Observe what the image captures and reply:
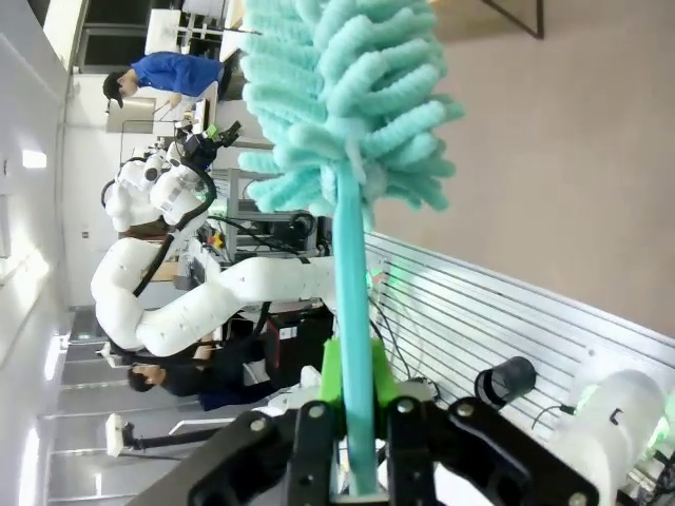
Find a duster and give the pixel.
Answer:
(339,95)

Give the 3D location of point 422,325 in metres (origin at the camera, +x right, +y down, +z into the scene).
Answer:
(0.209, 0.160, 0.910)

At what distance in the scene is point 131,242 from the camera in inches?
34.48

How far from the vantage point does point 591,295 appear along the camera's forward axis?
0.42 metres

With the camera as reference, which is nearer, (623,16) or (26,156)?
(623,16)

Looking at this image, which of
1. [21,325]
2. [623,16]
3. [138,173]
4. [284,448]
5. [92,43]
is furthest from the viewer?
[92,43]

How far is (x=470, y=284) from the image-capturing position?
77.8cm

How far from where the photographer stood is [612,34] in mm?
339

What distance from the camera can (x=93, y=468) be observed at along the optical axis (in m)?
2.50

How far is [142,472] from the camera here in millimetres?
2702

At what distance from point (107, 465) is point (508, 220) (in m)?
3.67

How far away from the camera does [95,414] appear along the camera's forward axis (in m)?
3.18

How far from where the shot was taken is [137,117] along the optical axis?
16.857ft

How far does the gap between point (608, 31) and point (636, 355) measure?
19.08 inches

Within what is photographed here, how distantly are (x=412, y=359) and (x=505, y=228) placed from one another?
50.5cm

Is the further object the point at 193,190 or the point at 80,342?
the point at 80,342

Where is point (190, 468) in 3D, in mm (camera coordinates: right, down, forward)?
(-41, 58, 89)

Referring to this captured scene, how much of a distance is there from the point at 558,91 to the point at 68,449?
4060mm
